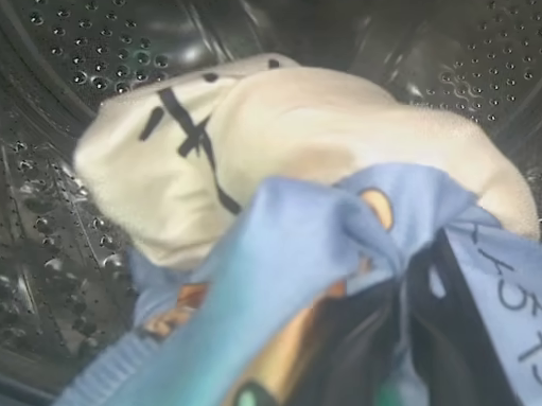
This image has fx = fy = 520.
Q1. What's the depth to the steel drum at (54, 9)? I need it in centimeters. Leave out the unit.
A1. 41.9

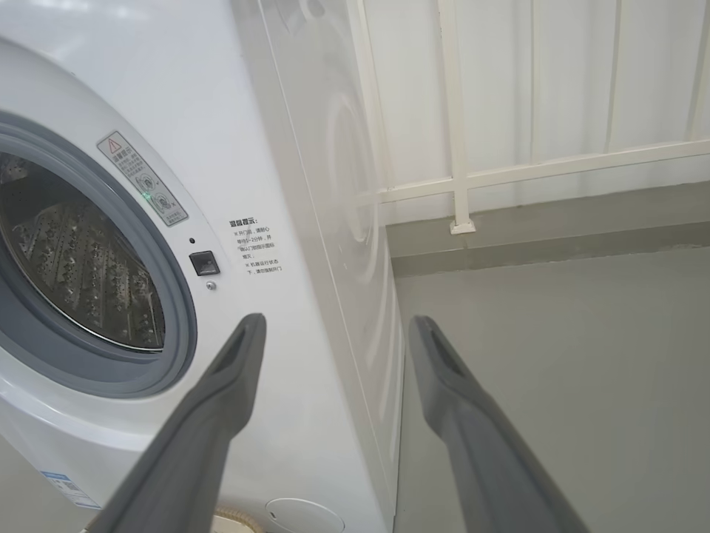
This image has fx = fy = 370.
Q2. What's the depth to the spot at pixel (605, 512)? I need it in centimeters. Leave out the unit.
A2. 48.1

